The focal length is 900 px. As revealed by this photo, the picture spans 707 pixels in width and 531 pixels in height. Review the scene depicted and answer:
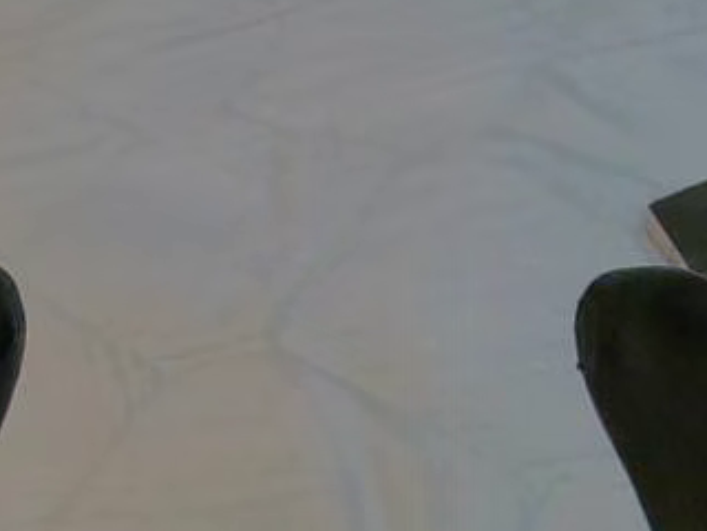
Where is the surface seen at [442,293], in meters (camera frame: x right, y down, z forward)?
(0.027, 0.008, 0.284)

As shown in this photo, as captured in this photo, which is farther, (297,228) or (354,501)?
(297,228)

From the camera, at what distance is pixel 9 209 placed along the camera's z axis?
34.6cm

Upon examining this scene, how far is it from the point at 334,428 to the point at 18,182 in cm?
18.1

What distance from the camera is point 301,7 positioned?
39.2 cm

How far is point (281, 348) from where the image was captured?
0.282m

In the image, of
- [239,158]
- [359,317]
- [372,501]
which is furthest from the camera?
[239,158]

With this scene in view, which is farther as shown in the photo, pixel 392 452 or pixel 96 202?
pixel 96 202

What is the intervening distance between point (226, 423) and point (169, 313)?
0.050 meters

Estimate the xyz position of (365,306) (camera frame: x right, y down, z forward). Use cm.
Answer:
(0.3, 1.3, 28.5)

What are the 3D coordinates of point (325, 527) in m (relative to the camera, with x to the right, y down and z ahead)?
(-0.008, 0.070, 0.245)

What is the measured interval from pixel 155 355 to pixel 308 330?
51 millimetres

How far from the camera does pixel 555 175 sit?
0.304 metres

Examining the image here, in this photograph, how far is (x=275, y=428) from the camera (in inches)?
10.43

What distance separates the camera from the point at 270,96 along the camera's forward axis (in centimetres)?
35.8

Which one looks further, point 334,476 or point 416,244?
point 416,244

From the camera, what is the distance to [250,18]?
39.5cm

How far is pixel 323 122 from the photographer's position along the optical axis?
1.124 feet

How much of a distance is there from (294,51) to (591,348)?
290mm

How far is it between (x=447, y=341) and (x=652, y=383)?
7.07 inches

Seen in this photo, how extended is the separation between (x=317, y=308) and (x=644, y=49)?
0.508 ft

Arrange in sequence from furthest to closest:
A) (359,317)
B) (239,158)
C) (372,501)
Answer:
(239,158) → (359,317) → (372,501)

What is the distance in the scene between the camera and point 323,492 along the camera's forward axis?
0.823 ft
